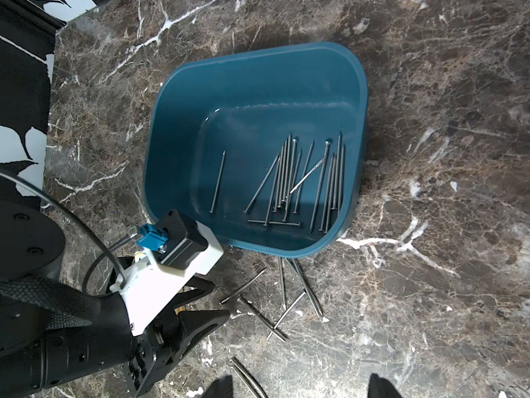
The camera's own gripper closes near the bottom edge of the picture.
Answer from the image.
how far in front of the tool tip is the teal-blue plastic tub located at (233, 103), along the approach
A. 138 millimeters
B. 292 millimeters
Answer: B
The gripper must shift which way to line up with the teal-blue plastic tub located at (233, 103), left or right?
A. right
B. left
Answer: B
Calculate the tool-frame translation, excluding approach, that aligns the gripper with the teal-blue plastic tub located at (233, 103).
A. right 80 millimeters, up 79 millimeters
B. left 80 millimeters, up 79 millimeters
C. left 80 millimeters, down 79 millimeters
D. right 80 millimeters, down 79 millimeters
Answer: B
